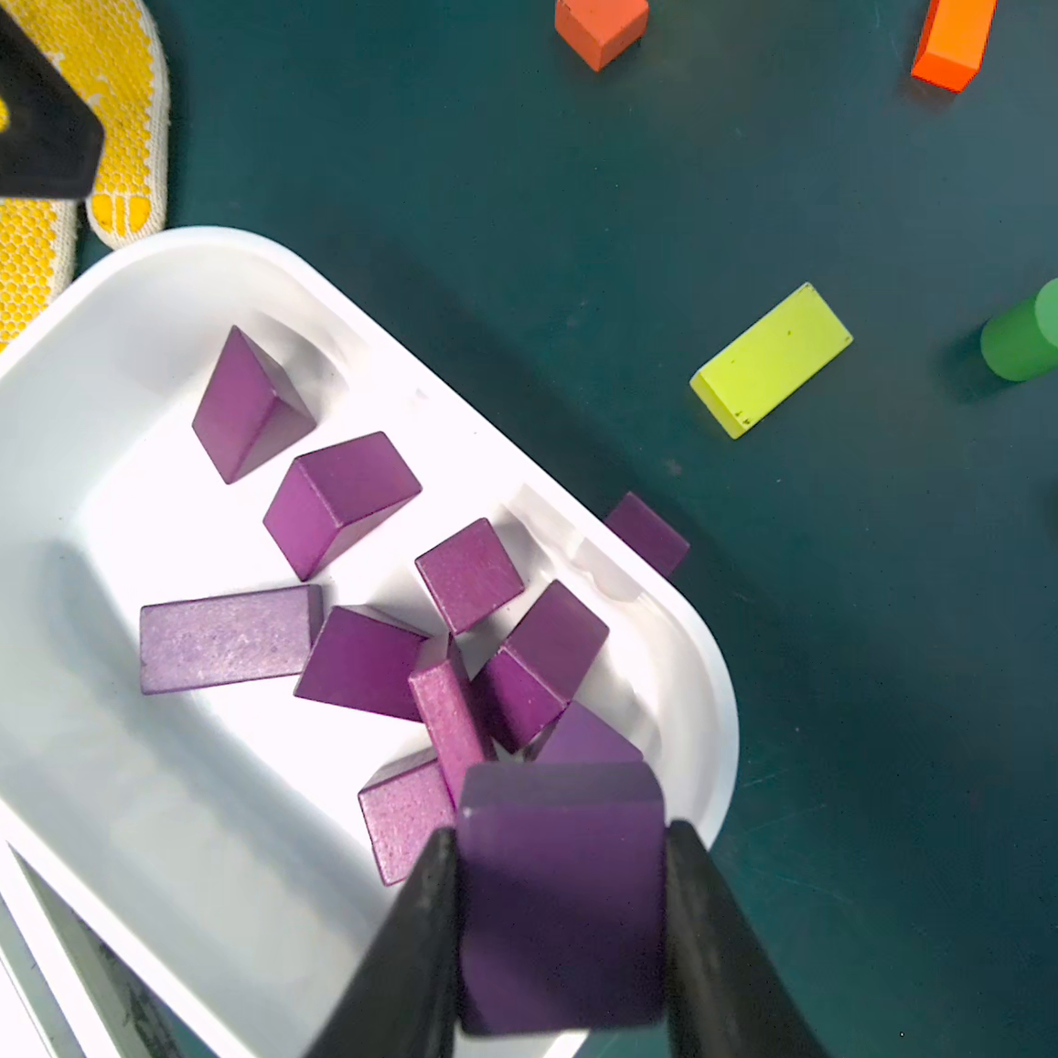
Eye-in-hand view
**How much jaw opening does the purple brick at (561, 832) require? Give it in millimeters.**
27mm.

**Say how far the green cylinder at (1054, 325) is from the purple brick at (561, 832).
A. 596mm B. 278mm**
B

